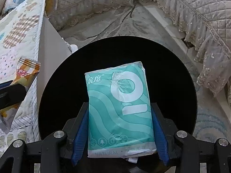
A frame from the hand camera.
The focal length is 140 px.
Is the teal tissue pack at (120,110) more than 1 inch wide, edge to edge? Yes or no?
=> yes
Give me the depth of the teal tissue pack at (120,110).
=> 10.0 centimeters
